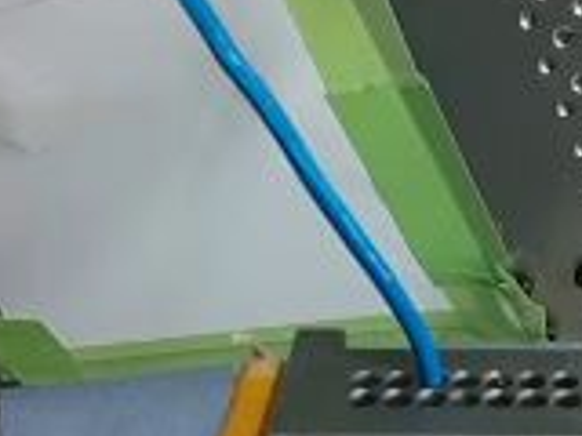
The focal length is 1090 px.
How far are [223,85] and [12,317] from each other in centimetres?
24.8

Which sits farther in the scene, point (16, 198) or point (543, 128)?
point (16, 198)

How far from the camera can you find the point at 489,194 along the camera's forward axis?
441mm

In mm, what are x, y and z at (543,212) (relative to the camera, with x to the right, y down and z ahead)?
(102, -2, 437)

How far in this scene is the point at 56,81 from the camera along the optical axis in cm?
49.9

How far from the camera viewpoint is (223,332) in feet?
1.907

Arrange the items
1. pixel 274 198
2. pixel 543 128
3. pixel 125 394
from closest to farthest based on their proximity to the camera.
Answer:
pixel 543 128 < pixel 274 198 < pixel 125 394

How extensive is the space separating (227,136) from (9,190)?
0.505 feet

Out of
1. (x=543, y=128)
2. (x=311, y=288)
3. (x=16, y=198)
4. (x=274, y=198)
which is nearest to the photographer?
(x=543, y=128)

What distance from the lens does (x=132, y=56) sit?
464 mm

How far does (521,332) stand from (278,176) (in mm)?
132

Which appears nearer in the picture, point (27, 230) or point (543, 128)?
point (543, 128)

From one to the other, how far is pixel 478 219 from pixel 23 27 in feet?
0.680

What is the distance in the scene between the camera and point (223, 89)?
0.454m

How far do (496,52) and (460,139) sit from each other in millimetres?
46

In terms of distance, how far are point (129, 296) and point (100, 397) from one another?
0.498ft

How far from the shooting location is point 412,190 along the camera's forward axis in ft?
1.488

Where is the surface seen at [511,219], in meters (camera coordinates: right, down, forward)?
(0.091, 0.001, 0.447)

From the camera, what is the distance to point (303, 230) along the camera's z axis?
498 mm

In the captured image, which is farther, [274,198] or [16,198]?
[16,198]

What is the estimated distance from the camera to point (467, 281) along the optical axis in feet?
1.582

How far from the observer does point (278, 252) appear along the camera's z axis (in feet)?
1.694

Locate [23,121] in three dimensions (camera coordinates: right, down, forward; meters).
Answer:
(-0.121, -0.044, 0.531)
